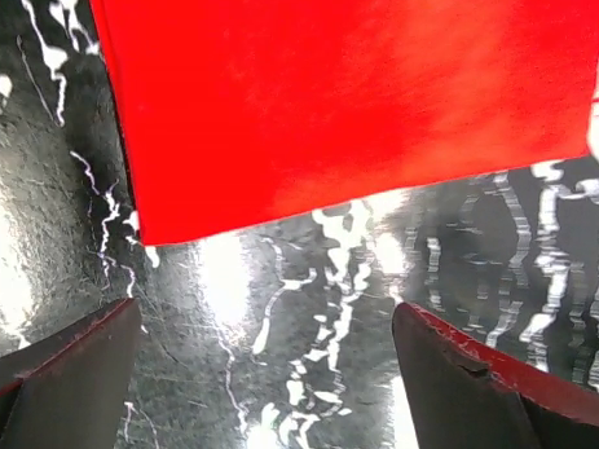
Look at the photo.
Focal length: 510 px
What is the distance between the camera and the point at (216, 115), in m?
Its depth is about 0.204 m.
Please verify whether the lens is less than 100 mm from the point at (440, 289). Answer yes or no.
no
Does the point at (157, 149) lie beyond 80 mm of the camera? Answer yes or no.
yes
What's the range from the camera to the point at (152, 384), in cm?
The point at (152, 384) sits about 23.2 cm away.
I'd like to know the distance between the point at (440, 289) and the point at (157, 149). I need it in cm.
Straight line: 16.8 cm.
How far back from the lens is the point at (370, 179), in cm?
Somewhere near 23.8 cm.
